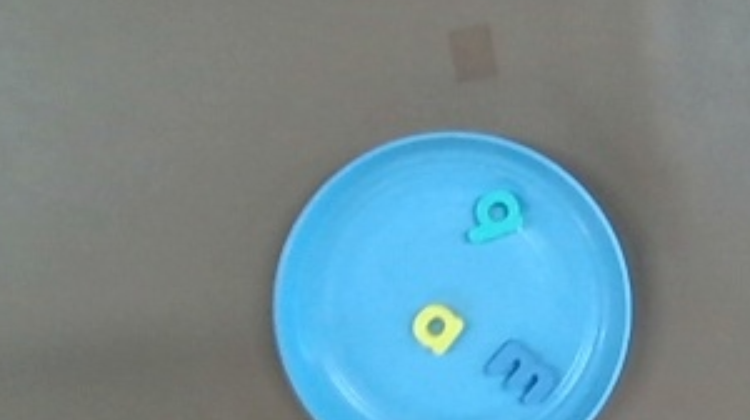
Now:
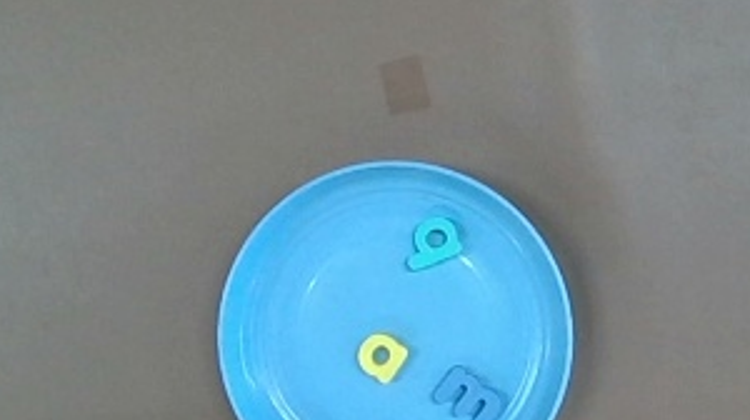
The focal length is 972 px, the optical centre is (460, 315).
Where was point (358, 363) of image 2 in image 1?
[413, 333]
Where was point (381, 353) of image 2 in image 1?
[436, 324]
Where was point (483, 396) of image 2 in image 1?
[536, 371]
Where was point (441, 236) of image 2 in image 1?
[503, 209]
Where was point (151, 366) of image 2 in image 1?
[203, 325]
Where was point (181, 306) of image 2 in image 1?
[236, 266]
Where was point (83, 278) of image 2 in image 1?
[138, 234]
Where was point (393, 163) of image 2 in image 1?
[460, 134]
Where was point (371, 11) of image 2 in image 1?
out of view
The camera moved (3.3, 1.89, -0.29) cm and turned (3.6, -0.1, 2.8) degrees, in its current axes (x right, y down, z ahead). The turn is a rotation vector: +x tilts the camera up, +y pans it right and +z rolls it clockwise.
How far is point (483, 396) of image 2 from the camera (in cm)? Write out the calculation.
Match in image 1: (536, 371)
Lens distortion: small
Without the rotation = (536, 371) rotated by (-3.6, 0.1, -2.8) degrees = (542, 429)
Shift in x = 542 - 483 = 59 px
Pixels from centre = 542 - 460 = 82 px
Depth = (focal length · move right - pixels from centre · move ahead) / shift = (972 · 3.3 - 82 · (-0.29)) / 59 = (3207.6 - (-23.78)) / 59 = 3231.38 / 59 = 54.8 cm
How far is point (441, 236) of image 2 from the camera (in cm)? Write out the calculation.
Match in image 1: (503, 209)
Lens distortion: small
Without the rotation = (503, 209) rotated by (-3.6, 0.1, -2.8) degrees = (501, 268)
Shift in x = 501 - 441 = 60 px
Pixels from centre = 501 - 460 = 41 px
Depth = (focal length · move right - pixels from centre · move ahead) / shift = (972 · 3.3 - 41 · (-0.29)) / 60 = (3207.6 - (-11.89)) / 60 = 3219.49 / 60 = 53.7 cm
